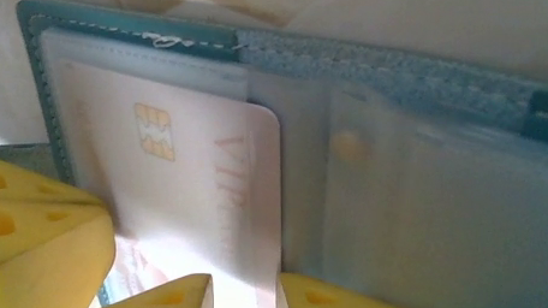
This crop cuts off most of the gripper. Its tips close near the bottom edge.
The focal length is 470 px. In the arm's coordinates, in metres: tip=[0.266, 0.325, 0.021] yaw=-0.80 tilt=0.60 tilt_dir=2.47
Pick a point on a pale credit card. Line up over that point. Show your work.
Pale credit card: pixel (183, 160)
Going straight down, the gripper lands at: (258, 281)
Offset right in the image: about -0.017 m
Offset up in the image: about 0.024 m
Image right, in the arm's axes = (cos(yaw), sin(yaw)) = (cos(-0.80), sin(-0.80)) = (0.697, -0.717)
Image up, in the arm's axes = (-sin(yaw), cos(yaw)) = (0.717, 0.697)
Move = offset right * image right + offset up * image up = -0.017 * (0.697, -0.717) + 0.024 * (0.717, 0.697) = (0.005, 0.029) m
Goal = tip + move = (0.266, 0.325) + (0.005, 0.029) = (0.271, 0.354) m
Distance to move = sqrt(0.005^2 + 0.029^2) = 0.029 m
Already lined up (within 0.02 m)? 0.029 >= 0.02, so no
